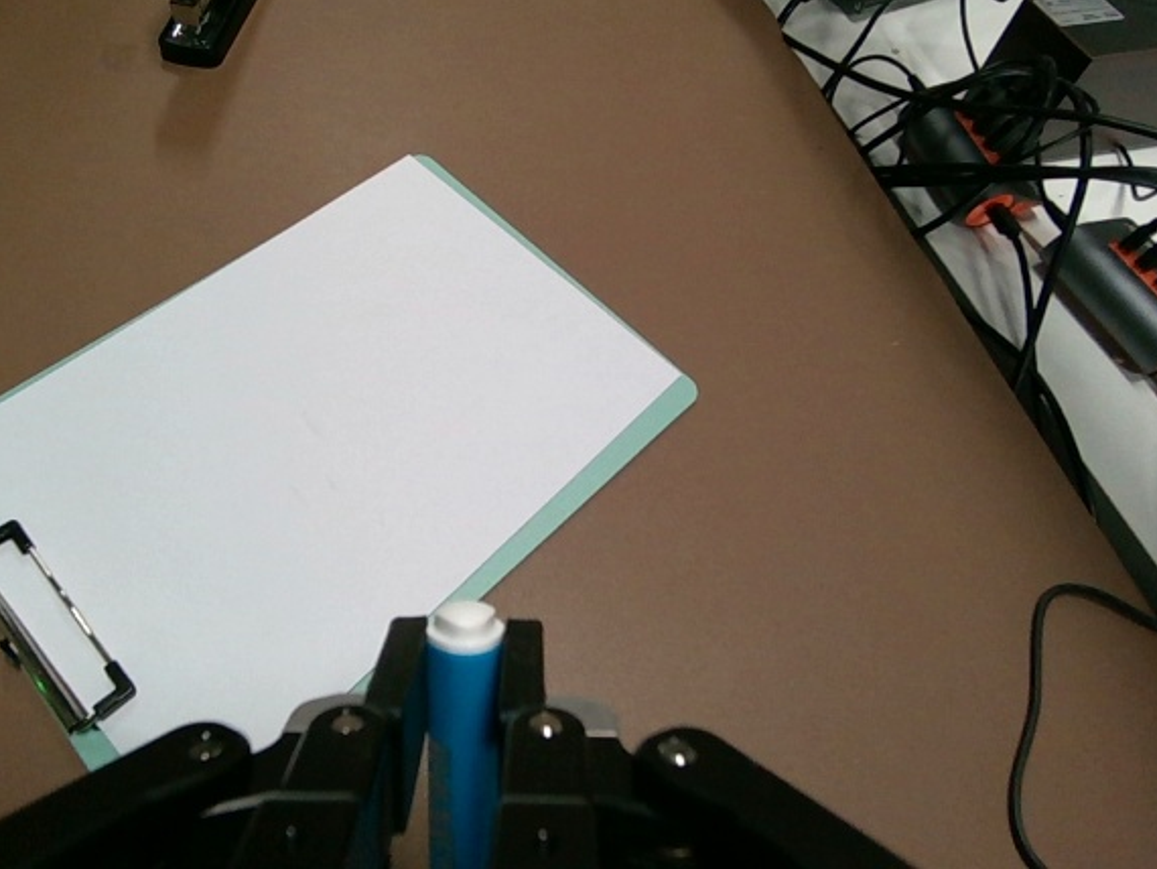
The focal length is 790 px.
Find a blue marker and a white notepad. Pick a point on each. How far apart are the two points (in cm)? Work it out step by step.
Blue marker: at (465, 634), depth ≈ 14.5 cm
White notepad: at (325, 443), depth ≈ 37.0 cm
Difference in the image plane ≈ 8.4 cm
Depth difference = 37.0 − 14.5 = 22.5 cm
Total distance = √(difference in the image plane² + depth difference²) = √(8.4² + 22.5²) = 24.0 cm
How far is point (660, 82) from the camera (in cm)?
53.0
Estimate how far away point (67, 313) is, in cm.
39.5
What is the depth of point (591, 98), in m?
0.516
